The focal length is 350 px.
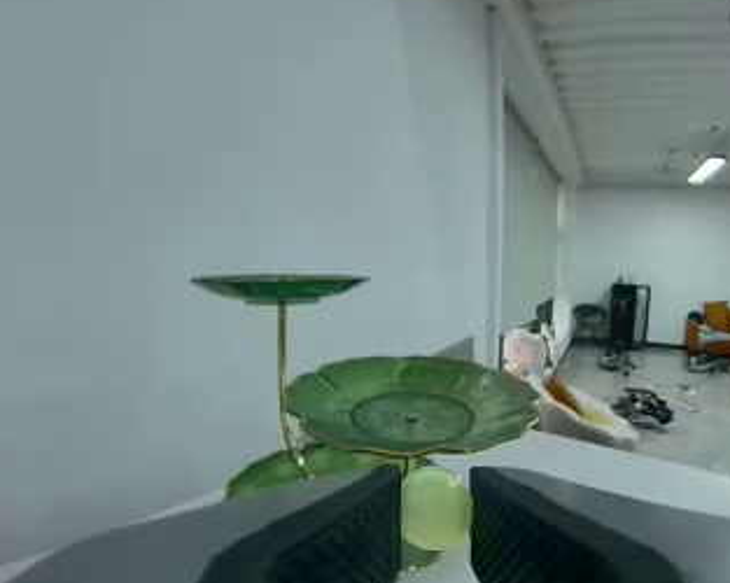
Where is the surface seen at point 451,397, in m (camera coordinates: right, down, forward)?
(0.079, 0.100, 0.313)

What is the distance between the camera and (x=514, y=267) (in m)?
2.582

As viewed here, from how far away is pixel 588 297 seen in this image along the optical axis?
15.456 feet

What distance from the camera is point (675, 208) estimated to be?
3835 millimetres

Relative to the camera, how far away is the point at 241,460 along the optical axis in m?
0.607

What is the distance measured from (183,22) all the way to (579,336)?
575.6 cm

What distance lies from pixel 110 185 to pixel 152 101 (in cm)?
13.7

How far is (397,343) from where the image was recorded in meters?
1.011

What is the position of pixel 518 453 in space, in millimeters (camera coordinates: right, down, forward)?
(226, 249, 470)

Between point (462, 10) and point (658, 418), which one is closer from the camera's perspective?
point (462, 10)

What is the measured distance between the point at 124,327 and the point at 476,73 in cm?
165.8

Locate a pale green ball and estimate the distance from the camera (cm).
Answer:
(434,511), 10.0 cm

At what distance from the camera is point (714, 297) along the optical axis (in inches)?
139.47

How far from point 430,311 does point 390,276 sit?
0.265 m

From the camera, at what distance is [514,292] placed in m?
2.622

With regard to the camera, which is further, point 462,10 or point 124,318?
point 462,10

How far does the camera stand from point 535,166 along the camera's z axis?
3.082 metres

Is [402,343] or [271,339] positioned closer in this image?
[271,339]
